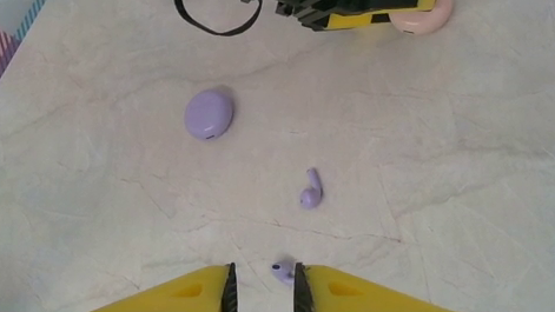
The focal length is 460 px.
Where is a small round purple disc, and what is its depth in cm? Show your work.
Location: (209, 112)
Edge pixels: (208, 90), (208, 139)
Size in the image = 139 - 90 = 49 px
True size ~ 4.8 cm
Depth = focal length * true size / size in the image = 460 * 4.8 / 49 = 45.1 cm
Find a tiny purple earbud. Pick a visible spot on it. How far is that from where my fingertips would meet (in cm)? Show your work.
Where the fingertips would meet: at (264, 289), depth ~ 9.3 cm
Tiny purple earbud: at (311, 198), depth ~ 35.9 cm
Ahead = object depth - fingertip depth = 35.9 - 9.3 = 26.6 cm
Right of the fingertips ~ 4.1 cm
Down from the fingertips ~ 3.0 cm
Straight-line distance = sqrt(ahead**2 + right**2 + down**2) = sqrt(26.6**2 + 4.1**2 + 3.0**2) = 27.1 cm
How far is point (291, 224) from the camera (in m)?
0.369
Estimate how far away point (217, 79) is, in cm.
47.1
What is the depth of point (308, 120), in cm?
40.0
